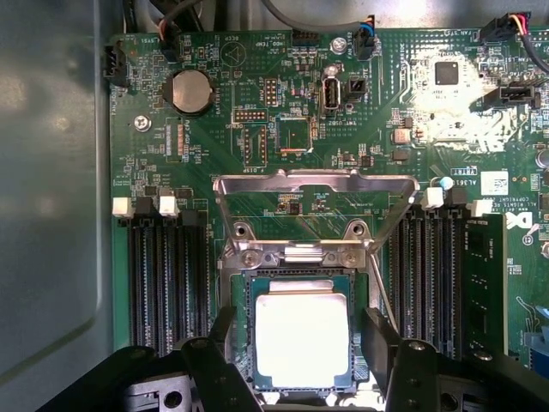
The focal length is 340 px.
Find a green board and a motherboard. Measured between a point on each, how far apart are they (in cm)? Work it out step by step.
Green board: at (486, 149), depth ≈ 16.3 cm
Motherboard: at (441, 107), depth ≈ 16.3 cm
Difference across the image ≈ 3.0 cm
Depth difference = 16.3 - 16.3 = 0.0 cm
Straight-line distance = √(difference across the image² + depth difference²) = √(3.0² + 0.0²) = 3.0 cm
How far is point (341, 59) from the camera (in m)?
0.16
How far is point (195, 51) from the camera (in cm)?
16.4
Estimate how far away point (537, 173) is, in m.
0.16
